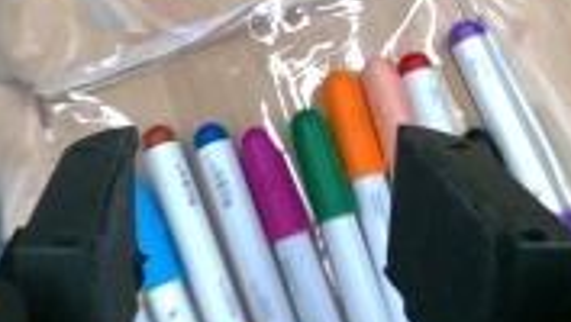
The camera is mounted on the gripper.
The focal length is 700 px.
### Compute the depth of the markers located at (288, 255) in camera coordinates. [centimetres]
Its depth is about 27.0 cm.

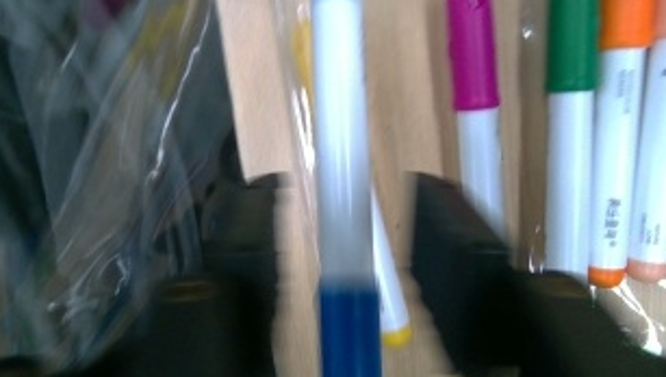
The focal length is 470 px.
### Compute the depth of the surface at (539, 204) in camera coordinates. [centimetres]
Its depth is about 19.3 cm.

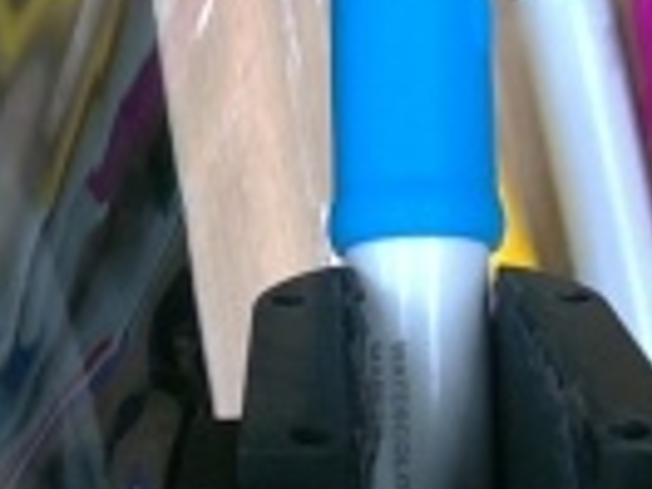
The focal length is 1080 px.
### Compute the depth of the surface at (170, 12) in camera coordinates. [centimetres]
Its depth is about 20.4 cm.

